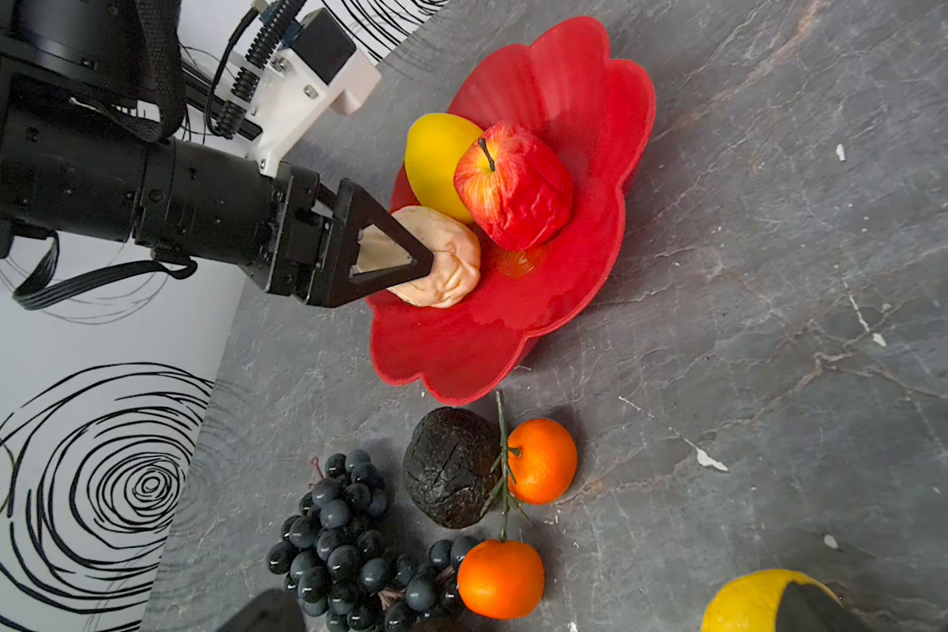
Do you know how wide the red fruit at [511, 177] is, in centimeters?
About 7.2 centimeters
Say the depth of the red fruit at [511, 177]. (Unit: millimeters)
About 301 millimeters
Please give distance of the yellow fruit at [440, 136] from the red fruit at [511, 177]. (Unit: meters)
About 0.089 meters
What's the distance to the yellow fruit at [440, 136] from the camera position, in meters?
About 0.359 meters
